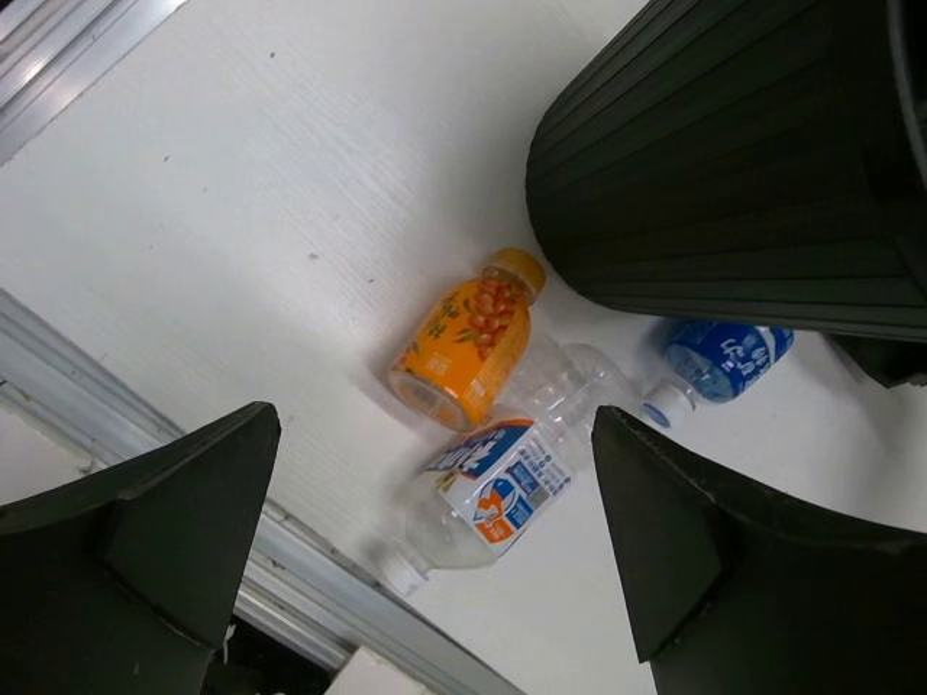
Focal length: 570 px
- the plastic bottle located at x=487, y=485 lateral side: right
- the ribbed bin located at x=726, y=173 left-right relation to gripper: right
